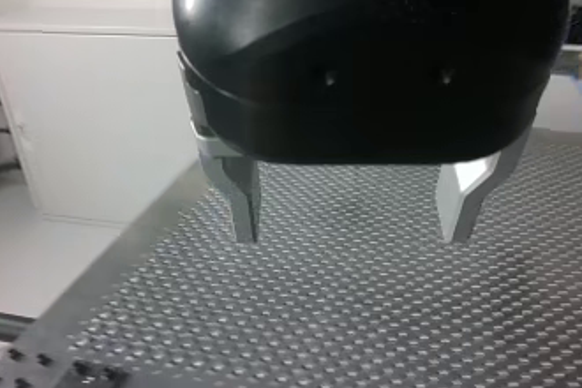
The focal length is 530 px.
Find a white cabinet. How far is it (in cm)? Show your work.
Pixel: (96, 117)
Edge pixels: (72, 9), (112, 222)
Apparent size = √((112 - 72)² + (222 - 9)²) = 217 px
True size ≈ 73.8 cm
Distance = focal length · true size / apparent size = 530 · 73.8 / 217 = 180.2 cm
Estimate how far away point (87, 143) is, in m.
1.83
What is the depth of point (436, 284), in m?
0.59
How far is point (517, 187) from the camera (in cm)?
77.6
